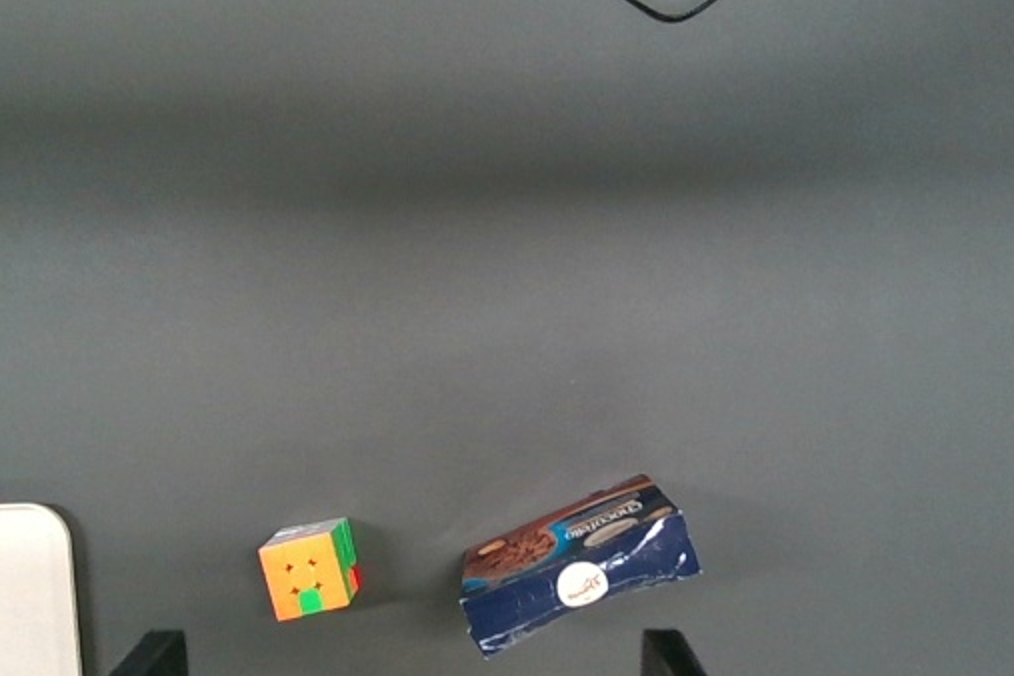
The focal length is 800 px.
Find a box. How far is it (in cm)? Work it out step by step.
Pixel: (621, 539)
Edges: (462, 606), (683, 518)
Span in the image = sqrt((683 - 462)^2 + (606 - 518)^2) = 238 px
Physical span: about 15.4 cm
Depth = focal length * physical span / span in the image = 800 * 15.4 / 238 = 51.8 cm
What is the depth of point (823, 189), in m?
0.604
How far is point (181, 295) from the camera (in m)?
0.620
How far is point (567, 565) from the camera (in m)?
0.515
